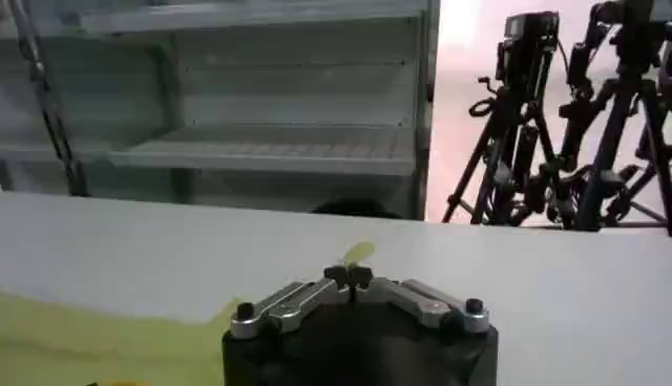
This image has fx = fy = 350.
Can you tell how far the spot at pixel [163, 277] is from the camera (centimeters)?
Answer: approx. 34 centimeters
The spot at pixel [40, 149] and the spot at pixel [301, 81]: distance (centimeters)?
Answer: approx. 87 centimeters
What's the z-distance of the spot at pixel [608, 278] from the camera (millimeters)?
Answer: approx. 324 millimeters
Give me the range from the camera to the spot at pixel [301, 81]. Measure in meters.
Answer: approx. 1.20 meters
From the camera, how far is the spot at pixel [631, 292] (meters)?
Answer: approx. 0.30 meters
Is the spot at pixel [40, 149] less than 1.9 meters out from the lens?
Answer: yes
